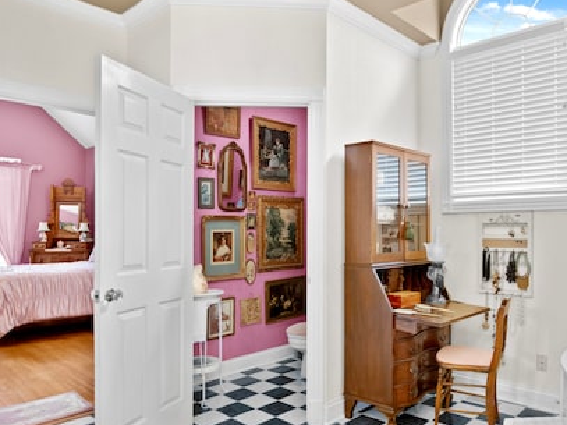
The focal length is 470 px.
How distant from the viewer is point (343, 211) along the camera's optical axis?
3307 millimetres

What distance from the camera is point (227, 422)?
125 inches

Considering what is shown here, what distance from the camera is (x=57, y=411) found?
352cm

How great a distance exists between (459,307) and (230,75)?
2.30m

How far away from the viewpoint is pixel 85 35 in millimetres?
3534

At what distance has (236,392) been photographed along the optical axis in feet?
12.4

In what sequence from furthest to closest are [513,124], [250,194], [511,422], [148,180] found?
[250,194] > [513,124] > [148,180] > [511,422]

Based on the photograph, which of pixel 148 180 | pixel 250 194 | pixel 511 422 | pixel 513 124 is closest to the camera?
pixel 511 422

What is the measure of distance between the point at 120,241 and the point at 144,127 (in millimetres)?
675

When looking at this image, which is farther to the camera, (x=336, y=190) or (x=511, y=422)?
(x=336, y=190)

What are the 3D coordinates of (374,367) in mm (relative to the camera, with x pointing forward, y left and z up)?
(3045, -607, -1034)

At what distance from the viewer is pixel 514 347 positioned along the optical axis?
331 cm

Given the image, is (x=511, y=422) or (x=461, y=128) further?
(x=461, y=128)

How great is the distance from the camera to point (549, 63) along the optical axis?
127 inches

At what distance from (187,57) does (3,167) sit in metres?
6.21

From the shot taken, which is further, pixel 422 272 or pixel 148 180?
pixel 422 272

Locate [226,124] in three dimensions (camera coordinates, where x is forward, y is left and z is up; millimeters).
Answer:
(4281, 489, 769)

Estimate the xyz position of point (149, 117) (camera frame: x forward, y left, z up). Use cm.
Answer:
(283, 76, 54)

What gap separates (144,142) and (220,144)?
59.9 inches

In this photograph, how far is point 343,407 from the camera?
10.6ft

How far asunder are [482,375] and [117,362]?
106 inches

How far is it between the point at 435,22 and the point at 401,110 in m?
0.77

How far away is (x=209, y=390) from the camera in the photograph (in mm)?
3837
